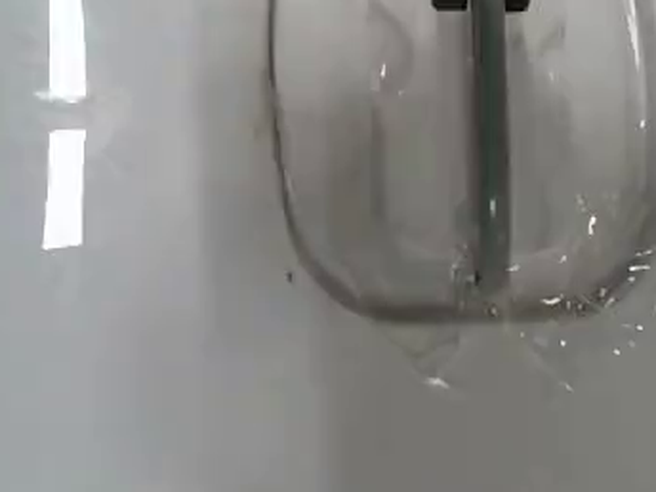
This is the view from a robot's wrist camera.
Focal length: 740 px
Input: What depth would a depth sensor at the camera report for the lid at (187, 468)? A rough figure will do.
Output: Its depth is about 166 mm.
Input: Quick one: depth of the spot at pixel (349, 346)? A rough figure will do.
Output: It's 173 mm away.
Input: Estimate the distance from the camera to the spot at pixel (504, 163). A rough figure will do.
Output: Roughly 165 mm.
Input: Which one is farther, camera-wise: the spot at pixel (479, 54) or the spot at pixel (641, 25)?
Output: Probably the spot at pixel (641, 25).
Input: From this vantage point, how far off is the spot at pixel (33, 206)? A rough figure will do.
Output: The depth is 174 mm.
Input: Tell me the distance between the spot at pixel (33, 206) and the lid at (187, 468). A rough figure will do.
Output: Best guess: 67 mm.
